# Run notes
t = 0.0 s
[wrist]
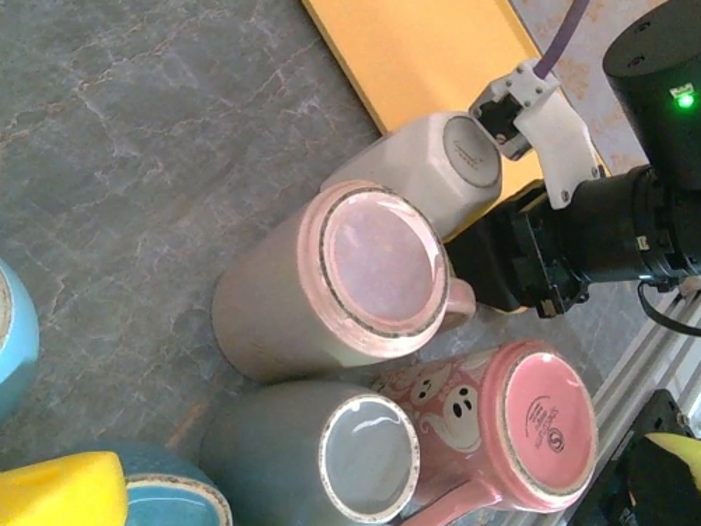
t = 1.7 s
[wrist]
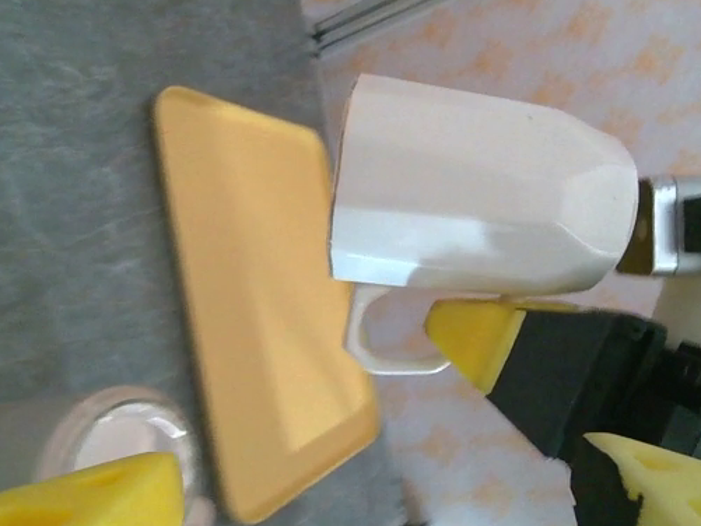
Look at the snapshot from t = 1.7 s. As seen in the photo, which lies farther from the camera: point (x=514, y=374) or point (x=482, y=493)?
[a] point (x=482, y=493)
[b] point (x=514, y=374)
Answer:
a
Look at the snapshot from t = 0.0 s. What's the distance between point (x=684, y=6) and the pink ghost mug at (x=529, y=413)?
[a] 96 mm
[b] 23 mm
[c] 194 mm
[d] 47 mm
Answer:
c
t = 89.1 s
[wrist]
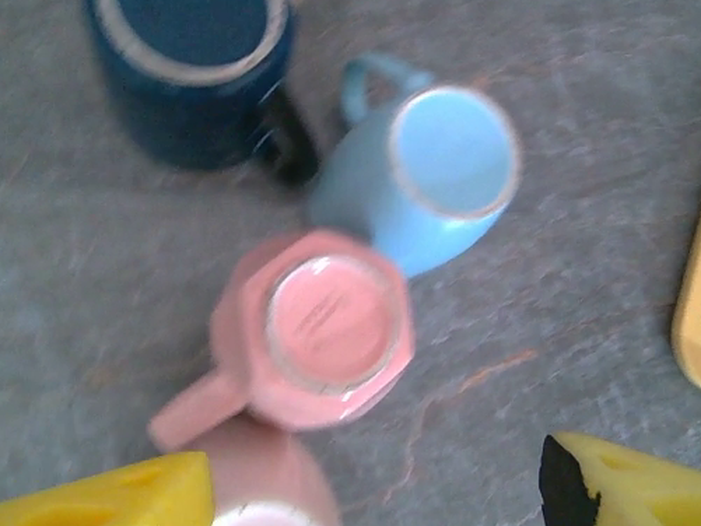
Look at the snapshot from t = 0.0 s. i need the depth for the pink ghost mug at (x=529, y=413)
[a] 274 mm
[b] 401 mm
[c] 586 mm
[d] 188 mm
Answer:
a
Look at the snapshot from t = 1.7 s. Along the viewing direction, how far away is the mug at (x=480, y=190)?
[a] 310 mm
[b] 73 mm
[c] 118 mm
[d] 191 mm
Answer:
d
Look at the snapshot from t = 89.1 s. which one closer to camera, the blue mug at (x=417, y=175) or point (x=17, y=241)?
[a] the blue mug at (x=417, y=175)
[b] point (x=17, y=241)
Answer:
a
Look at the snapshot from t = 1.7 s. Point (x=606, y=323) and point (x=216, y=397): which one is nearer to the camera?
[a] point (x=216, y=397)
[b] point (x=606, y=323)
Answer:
b
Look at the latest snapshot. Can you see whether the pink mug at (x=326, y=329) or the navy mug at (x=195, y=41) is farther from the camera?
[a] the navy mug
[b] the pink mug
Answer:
a
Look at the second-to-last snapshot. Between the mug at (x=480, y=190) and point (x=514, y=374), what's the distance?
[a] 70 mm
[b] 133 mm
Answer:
a
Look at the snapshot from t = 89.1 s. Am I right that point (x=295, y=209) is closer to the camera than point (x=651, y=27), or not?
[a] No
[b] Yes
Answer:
b
